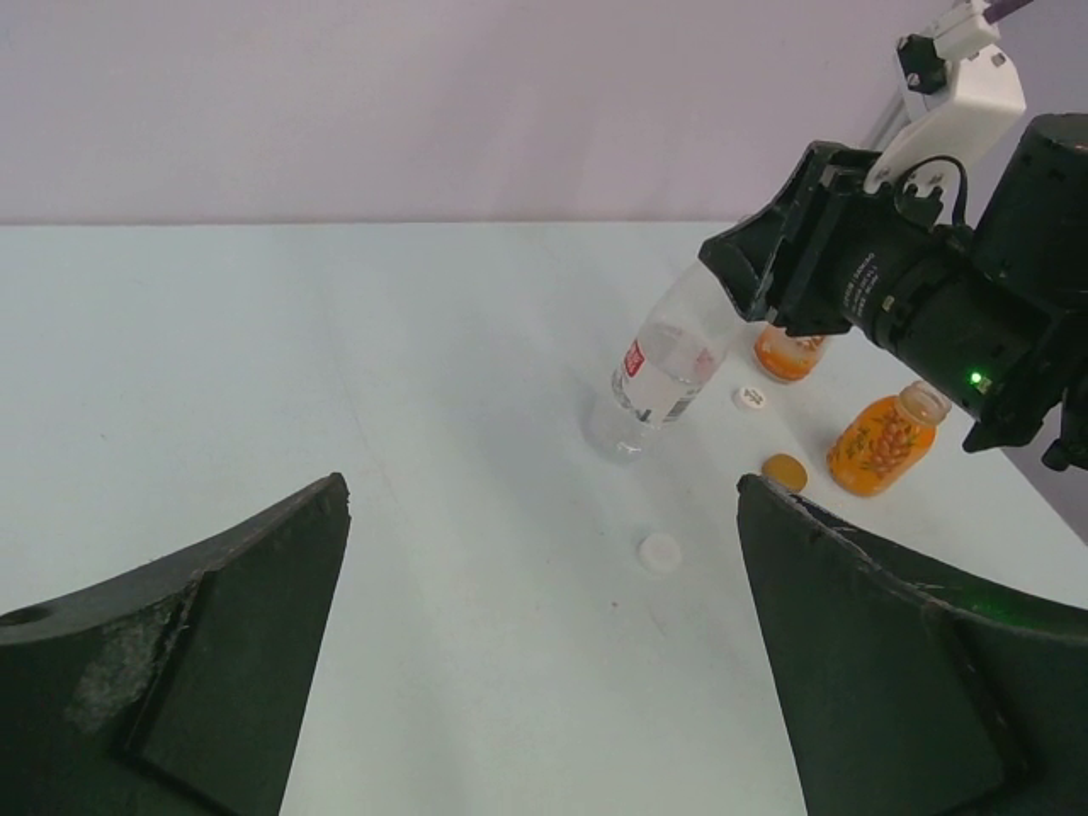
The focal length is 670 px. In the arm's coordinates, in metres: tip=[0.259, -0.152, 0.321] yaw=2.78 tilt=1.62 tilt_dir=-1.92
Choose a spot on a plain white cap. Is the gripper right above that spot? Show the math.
Plain white cap: pixel (660, 551)
Going straight down, the gripper lands at: (407, 802)
Gap right in the image ≈ 0.172 m
Gap up in the image ≈ 0.182 m
Image right, in the arm's axes = (cos(yaw), sin(yaw)) = (cos(2.78), sin(2.78)) = (-0.935, 0.354)
Image up, in the arm's axes = (-sin(yaw), cos(yaw)) = (-0.354, -0.935)
Move = gap right · image right + gap up · image up = 0.172 · (-0.935, 0.354) + 0.182 · (-0.354, -0.935) = (-0.225, -0.109) m
Goal = tip + move = (0.259, -0.152) + (-0.225, -0.109) = (0.034, -0.261) m
Length of the move = √((-0.225)² + (-0.109)²) = 0.250 m
Lined up (within 0.02 m)? 0.250 ≥ 0.02, so no
